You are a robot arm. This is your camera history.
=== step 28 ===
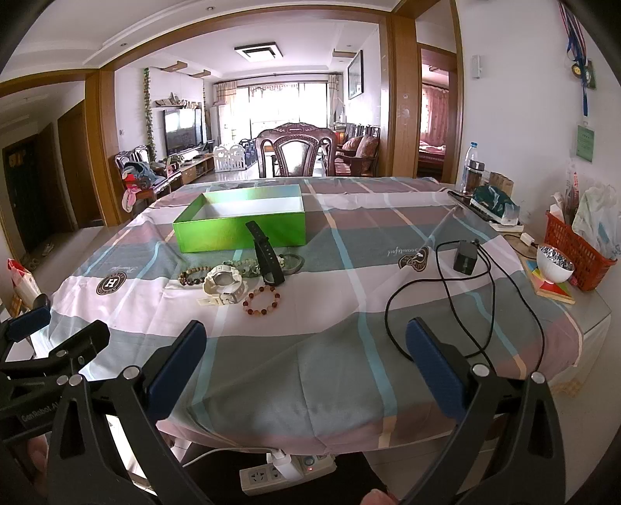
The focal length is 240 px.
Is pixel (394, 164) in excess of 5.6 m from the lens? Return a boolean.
False

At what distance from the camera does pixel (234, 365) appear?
0.25 m

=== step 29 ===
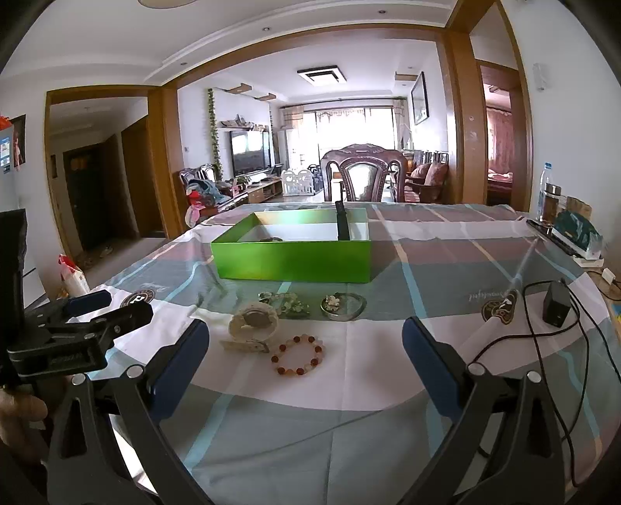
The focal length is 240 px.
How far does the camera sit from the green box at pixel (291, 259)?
0.38 m

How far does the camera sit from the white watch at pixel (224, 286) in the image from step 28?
0.37 m

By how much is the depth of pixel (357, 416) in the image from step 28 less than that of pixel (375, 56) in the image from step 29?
2.46 m

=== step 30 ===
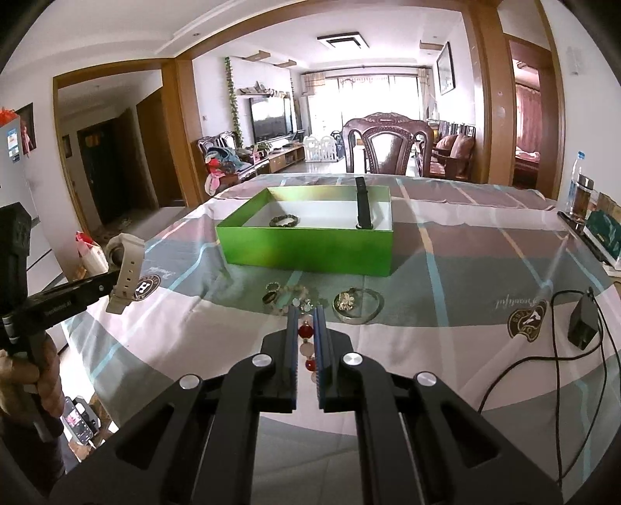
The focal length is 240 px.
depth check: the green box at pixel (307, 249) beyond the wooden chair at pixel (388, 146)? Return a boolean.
False

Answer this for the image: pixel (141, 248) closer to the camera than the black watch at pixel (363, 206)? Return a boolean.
True

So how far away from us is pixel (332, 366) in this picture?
0.08 m

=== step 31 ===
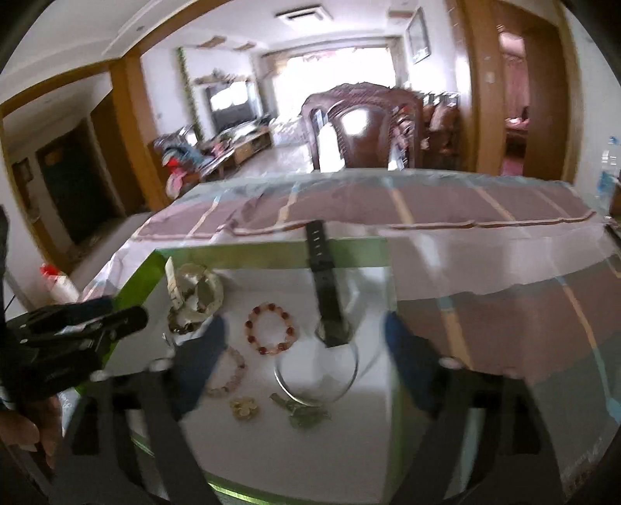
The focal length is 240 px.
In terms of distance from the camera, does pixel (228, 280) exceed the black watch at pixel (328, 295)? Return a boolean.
True

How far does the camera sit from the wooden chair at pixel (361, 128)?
0.76 m

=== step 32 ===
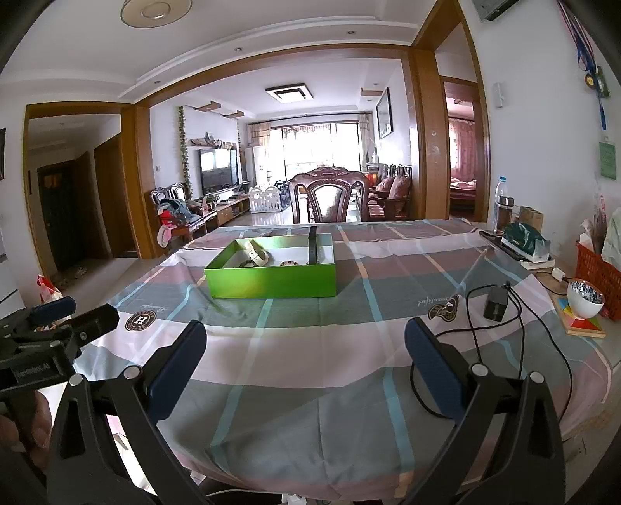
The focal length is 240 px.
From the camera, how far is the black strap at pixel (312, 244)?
0.62 m

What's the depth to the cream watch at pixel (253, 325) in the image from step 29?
0.28 m

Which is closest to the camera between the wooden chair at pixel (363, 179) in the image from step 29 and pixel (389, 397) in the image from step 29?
Pixel (389, 397) in the image from step 29

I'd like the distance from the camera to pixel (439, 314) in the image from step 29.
0.28 m

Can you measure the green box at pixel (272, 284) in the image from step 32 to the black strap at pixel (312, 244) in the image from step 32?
0.19 m

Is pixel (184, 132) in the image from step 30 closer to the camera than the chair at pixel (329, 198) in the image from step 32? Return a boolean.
False

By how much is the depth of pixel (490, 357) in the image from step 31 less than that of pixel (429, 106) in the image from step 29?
2.74 m

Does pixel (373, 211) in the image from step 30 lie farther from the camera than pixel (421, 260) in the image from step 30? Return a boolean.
True

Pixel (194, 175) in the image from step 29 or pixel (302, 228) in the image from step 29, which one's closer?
Pixel (302, 228) in the image from step 29

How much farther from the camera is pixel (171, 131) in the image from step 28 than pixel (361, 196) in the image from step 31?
3.27 m

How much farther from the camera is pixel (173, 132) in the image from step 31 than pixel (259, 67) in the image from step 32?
0.64 m

